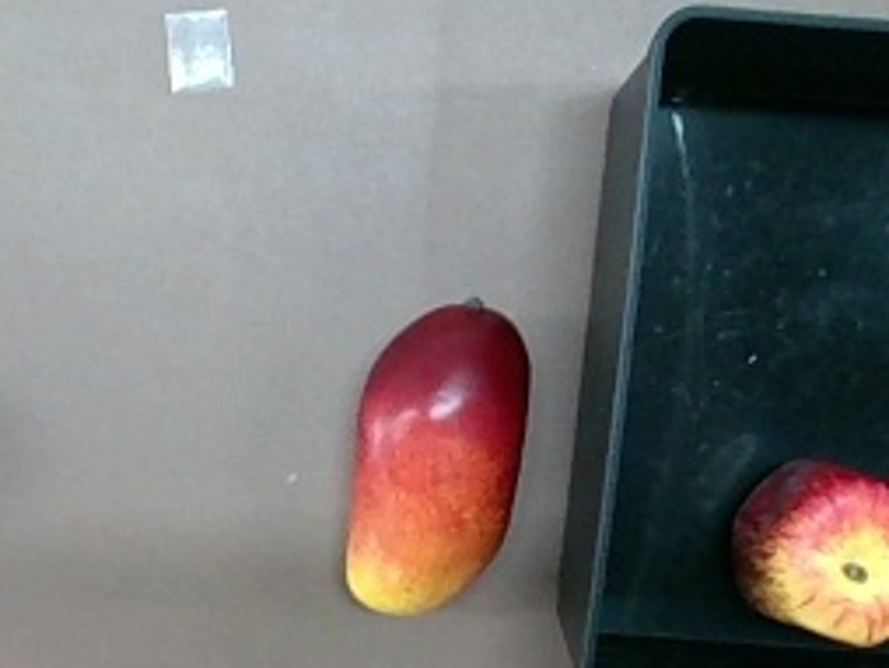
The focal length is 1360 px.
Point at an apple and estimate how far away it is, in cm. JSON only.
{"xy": [834, 543], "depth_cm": 48.9}
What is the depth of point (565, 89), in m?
0.52
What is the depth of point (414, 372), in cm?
49.5
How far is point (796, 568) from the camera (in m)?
0.49
